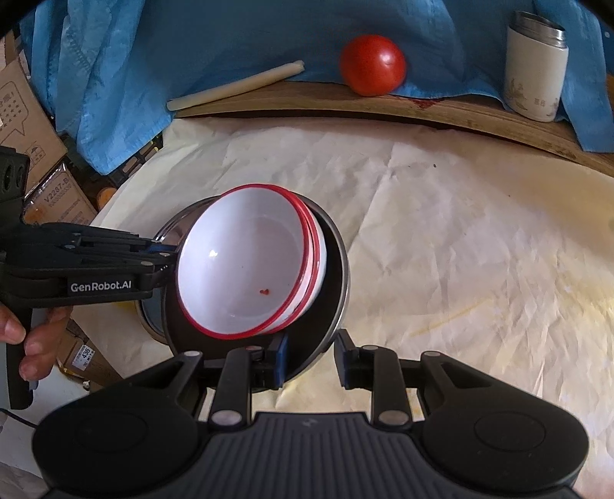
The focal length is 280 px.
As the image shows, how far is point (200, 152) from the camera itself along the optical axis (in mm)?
400

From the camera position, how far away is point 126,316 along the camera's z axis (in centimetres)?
26.9

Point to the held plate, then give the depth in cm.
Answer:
(330, 303), 12.3 cm

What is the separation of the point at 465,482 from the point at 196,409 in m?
0.072

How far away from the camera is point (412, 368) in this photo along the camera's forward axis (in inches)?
3.41

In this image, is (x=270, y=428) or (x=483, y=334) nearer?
(x=270, y=428)

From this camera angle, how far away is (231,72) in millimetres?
342

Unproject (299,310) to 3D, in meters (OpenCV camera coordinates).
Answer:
(-0.005, 0.018, 0.117)

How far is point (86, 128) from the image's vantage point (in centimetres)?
28.0

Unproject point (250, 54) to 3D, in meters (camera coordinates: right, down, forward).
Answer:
(-0.085, -0.300, 0.314)

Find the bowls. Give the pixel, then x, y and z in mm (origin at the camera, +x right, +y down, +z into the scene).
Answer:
(249, 265), at (-33, -1, 151)

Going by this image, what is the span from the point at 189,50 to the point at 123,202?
0.254m

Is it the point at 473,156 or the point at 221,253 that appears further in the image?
the point at 473,156

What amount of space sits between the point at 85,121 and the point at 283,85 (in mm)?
291

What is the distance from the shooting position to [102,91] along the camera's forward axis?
0.254 meters

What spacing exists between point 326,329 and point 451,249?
0.161 meters

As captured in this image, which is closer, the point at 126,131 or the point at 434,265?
the point at 434,265

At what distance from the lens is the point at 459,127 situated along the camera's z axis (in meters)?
0.252

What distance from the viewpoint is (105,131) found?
0.319 meters
